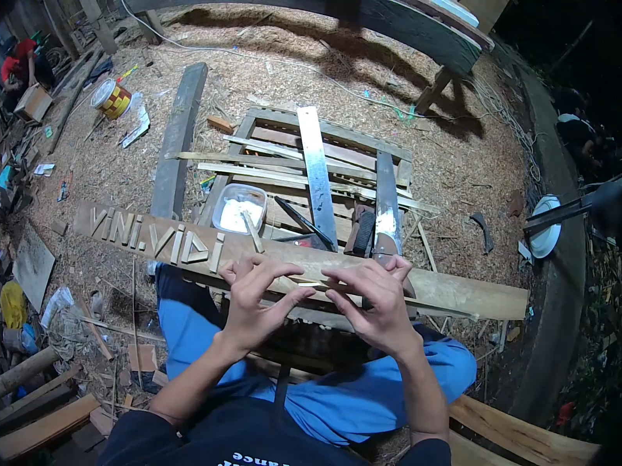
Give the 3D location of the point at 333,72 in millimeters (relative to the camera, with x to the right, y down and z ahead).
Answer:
(124, -800, 1001)

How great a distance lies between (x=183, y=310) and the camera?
1.512 feet

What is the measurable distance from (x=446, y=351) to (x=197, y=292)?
52.0 centimetres

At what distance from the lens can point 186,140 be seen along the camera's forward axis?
32.58 inches

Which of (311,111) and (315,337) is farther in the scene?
(315,337)

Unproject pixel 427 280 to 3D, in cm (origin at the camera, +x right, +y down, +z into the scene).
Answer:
(22.5, 8.8, 41.5)

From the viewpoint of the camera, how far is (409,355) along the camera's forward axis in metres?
0.254

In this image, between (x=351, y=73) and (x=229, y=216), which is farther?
(x=351, y=73)

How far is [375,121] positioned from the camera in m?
1.012

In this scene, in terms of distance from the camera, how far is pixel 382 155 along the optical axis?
0.480 m

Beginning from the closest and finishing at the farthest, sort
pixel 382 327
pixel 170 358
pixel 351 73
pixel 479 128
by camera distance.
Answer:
pixel 382 327 → pixel 170 358 → pixel 351 73 → pixel 479 128

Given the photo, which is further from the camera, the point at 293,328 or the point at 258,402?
the point at 293,328

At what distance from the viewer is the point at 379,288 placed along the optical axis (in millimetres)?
249

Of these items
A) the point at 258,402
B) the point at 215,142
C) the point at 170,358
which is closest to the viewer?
the point at 258,402

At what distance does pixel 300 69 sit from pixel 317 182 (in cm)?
91.7

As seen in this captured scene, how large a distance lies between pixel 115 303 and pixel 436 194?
1431 mm

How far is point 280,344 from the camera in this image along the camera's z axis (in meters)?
0.757

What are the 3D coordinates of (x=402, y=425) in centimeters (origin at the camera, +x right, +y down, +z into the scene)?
(18.5, 36.9, 32.7)

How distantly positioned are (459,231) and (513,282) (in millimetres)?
537

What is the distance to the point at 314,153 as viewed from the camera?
1.482 feet

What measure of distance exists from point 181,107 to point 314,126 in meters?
0.770

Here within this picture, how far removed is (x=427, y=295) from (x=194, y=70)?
1.306 meters

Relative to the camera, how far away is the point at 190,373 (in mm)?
267
